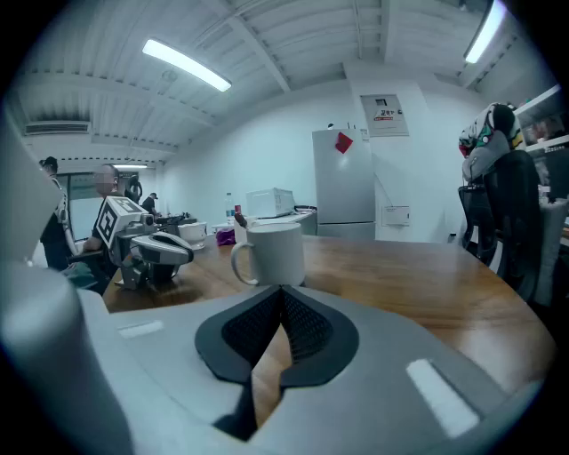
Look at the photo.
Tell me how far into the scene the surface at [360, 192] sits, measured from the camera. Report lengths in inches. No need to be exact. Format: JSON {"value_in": 39}
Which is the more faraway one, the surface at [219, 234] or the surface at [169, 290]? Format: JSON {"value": "surface at [219, 234]"}
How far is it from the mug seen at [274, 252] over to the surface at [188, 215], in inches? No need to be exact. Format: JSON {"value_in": 141}
